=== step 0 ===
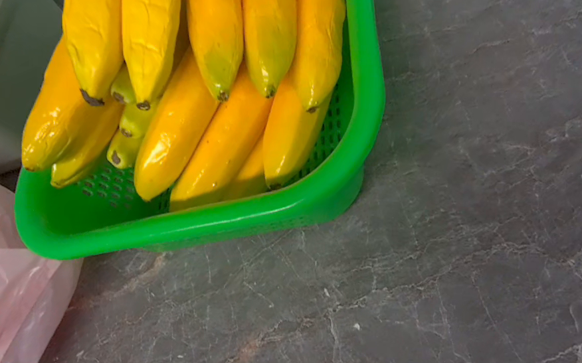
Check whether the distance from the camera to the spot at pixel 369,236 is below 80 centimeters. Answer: yes
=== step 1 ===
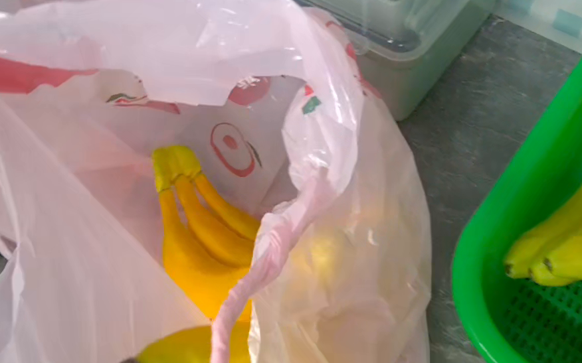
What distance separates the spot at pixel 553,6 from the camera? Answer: 49.6 centimeters
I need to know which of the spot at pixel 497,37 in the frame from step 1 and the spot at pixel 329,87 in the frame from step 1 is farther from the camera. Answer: the spot at pixel 497,37 in the frame from step 1
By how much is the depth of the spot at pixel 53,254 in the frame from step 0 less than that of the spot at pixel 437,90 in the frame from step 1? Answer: 17.7 centimeters
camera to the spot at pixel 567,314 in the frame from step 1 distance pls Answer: 34.4 centimeters
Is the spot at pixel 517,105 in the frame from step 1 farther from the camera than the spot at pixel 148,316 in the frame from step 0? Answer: yes
